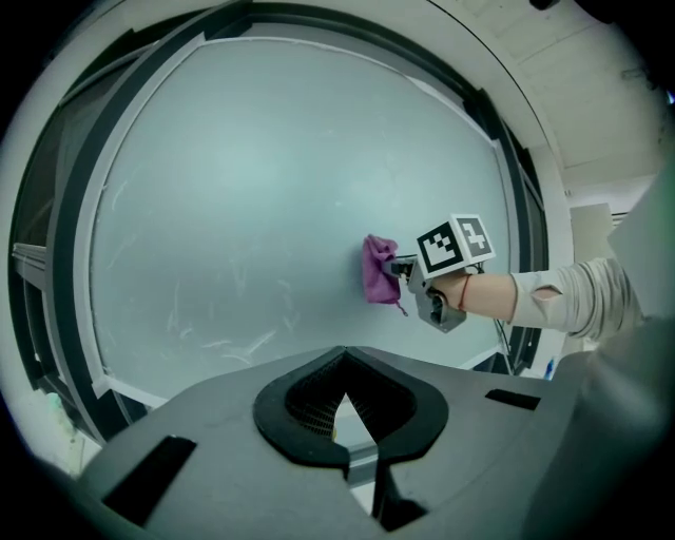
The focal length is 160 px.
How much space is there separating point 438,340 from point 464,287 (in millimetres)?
339

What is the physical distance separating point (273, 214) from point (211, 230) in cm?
12.5

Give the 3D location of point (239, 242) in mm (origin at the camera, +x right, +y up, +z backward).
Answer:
(-186, 50, -266)

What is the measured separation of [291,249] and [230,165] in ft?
0.732

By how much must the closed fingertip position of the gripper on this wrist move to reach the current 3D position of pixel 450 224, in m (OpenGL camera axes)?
(0.120, 0.105, -0.049)

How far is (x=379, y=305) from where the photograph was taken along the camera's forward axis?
35.3 centimetres

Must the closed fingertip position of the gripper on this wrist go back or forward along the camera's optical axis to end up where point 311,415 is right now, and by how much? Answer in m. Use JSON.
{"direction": "back", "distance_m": 0.043}

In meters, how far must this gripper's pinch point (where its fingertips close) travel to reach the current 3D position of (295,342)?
0.232

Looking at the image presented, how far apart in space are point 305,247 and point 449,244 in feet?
0.789

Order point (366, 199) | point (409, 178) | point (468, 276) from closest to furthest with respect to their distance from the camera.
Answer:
point (468, 276) < point (366, 199) < point (409, 178)

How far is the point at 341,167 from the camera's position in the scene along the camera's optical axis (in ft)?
1.057

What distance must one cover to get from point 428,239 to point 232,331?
365 mm

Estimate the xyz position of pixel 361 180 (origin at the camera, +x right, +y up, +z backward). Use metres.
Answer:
(0.049, 0.202, -0.336)

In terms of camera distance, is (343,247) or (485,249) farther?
(343,247)

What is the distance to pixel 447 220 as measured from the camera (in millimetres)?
162

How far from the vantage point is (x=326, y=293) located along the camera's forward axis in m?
0.316

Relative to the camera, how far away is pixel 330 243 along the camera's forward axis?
0.318 m

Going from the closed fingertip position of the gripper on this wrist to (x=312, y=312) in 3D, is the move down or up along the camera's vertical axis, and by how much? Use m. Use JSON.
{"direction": "down", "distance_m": 0.034}

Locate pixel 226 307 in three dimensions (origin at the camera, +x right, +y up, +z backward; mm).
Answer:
(-214, -73, -259)

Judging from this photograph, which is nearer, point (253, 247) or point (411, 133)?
point (253, 247)

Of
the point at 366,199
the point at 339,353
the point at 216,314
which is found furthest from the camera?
the point at 366,199

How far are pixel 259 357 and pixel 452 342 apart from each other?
0.579 meters

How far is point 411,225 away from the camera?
0.378 m

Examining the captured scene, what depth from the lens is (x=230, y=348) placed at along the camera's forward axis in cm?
26.0

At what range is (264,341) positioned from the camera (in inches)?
11.03

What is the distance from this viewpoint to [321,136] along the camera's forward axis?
0.307m

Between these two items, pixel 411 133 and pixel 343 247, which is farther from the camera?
pixel 411 133
